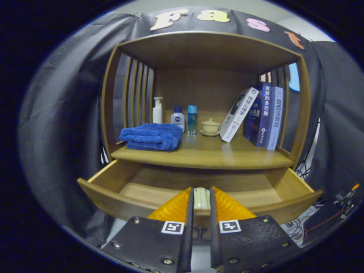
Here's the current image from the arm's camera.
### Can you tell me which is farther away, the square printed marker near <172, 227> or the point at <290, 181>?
The point at <290, 181>.

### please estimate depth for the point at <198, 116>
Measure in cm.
61.4 centimeters.

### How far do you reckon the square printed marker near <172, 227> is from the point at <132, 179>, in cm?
37.8 centimeters.

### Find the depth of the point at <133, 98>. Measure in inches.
16.4 inches.

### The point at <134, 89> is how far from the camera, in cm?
41.2 centimeters.

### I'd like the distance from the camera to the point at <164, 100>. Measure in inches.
24.3 inches.

